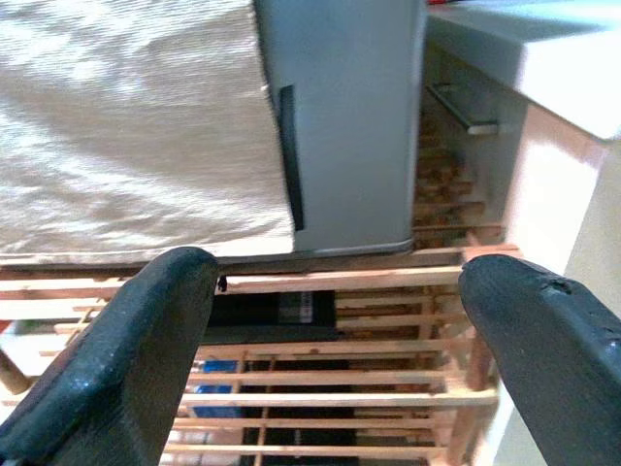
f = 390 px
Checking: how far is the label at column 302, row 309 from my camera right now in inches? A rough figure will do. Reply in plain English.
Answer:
Roughly 19 in.
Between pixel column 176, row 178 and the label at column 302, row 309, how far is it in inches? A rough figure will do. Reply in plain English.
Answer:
Around 10 in.
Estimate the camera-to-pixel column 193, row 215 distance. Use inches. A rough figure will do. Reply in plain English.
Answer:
The depth is 12 in.
